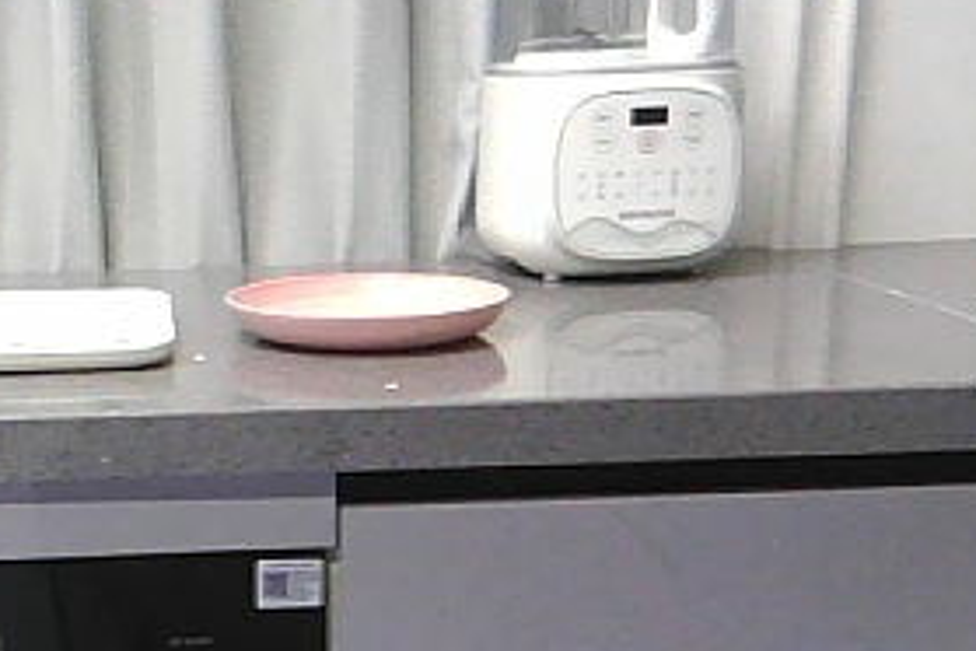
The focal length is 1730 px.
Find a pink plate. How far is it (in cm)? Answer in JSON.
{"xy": [369, 323], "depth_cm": 111.3}
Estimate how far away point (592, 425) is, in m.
0.997
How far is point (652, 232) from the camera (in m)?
1.393
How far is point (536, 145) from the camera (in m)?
1.392
